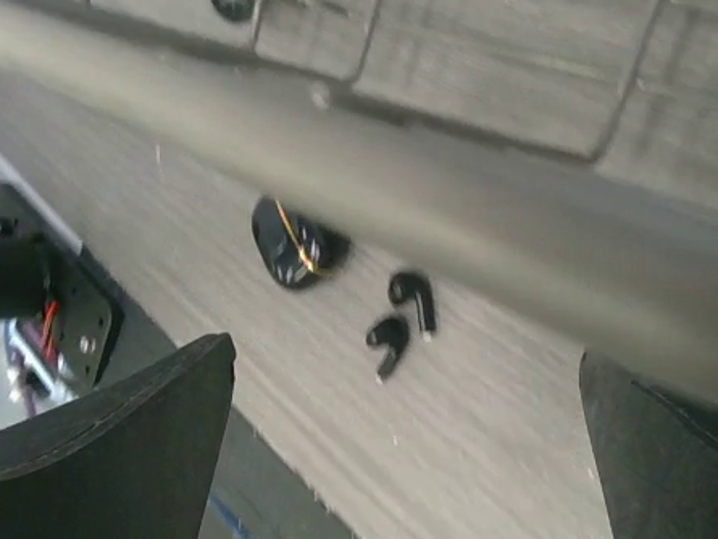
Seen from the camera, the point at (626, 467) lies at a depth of 0.113 m.
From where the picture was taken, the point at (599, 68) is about 0.223 m away.
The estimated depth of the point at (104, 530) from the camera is 0.092 m.
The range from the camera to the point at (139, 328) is 0.423 m.
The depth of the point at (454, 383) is 0.267 m.
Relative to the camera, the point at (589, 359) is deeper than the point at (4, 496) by 0.069 m.
